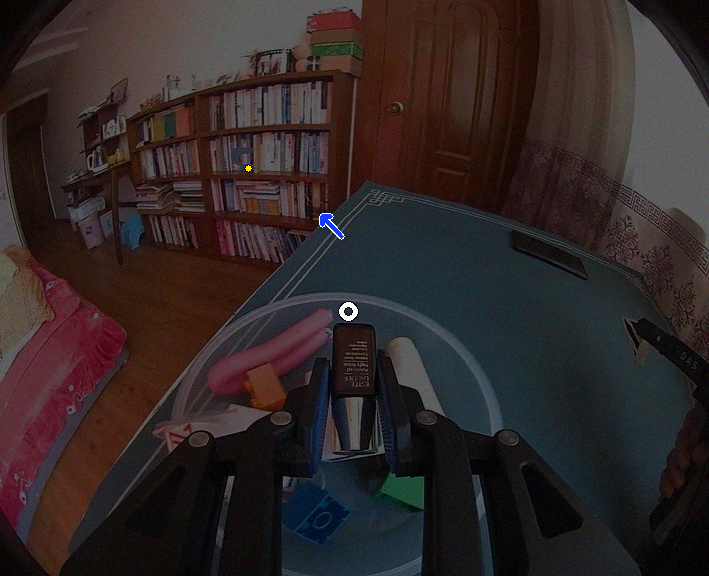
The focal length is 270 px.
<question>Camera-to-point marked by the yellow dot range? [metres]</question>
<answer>From the lens, the point marked by the yellow dot is about 1.267 meters away.</answer>
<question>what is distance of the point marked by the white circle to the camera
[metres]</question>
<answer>The distance between the lens and the point marked by the white circle is 0.227 meters.</answer>
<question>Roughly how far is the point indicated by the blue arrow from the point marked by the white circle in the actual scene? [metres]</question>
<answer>From the point indicated by the blue arrow to the point marked by the white circle it is 1.201 meters.</answer>
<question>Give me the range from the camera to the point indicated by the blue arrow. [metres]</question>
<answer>The scene depth at the point indicated by the blue arrow is 1.344 meters.</answer>
